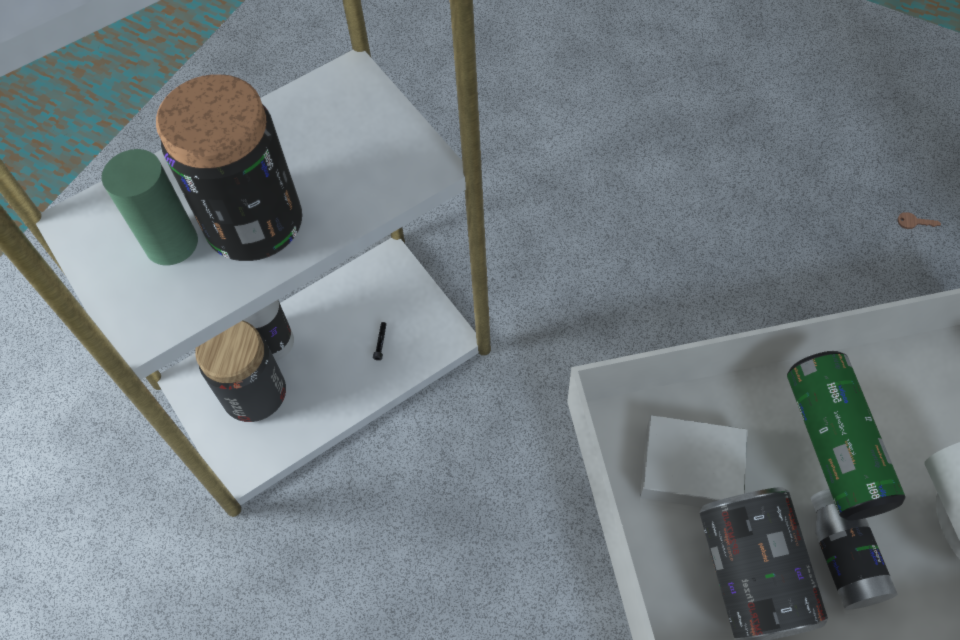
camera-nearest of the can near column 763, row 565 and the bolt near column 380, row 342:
the can
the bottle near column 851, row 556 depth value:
78.8cm
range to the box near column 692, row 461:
84.7cm
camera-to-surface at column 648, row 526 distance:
84.8cm
